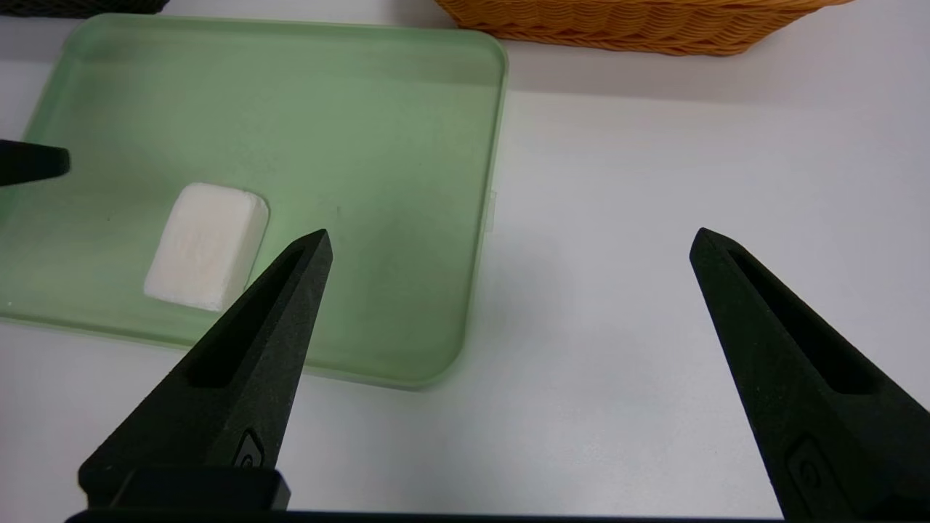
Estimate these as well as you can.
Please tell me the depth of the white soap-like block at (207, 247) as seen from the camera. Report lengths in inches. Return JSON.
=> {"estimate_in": 12.3}
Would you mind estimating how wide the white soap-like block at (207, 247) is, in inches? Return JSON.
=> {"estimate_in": 2.5}
